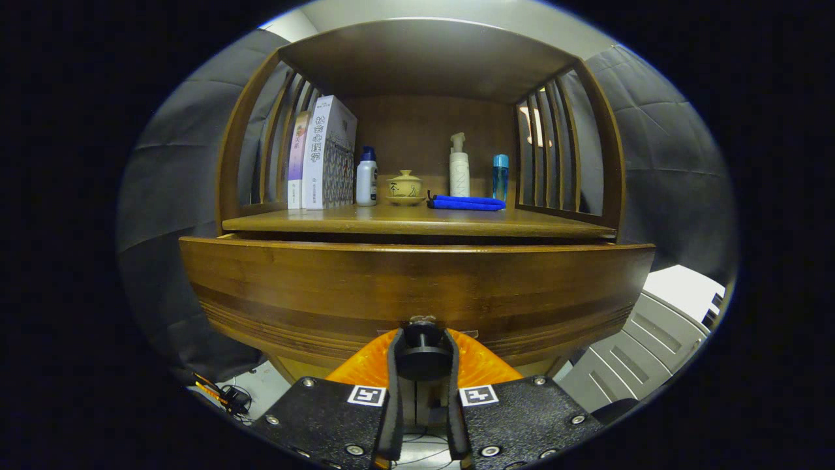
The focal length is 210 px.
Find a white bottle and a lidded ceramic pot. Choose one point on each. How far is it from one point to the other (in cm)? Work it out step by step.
White bottle: pixel (365, 177), depth ≈ 37.3 cm
Lidded ceramic pot: pixel (404, 187), depth ≈ 39.2 cm
Offset in the image plane ≈ 7.6 cm
Depth offset = 39.2 - 37.3 = 1.9 cm
Distance = √(offset in the image plane² + depth offset²) = √(7.6² + 1.9²) = 7.8 cm
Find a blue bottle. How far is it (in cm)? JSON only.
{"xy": [499, 177], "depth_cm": 41.2}
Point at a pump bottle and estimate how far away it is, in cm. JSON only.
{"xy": [460, 168], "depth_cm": 41.5}
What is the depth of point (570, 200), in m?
0.301
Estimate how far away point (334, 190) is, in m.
0.362
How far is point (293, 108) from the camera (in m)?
0.269
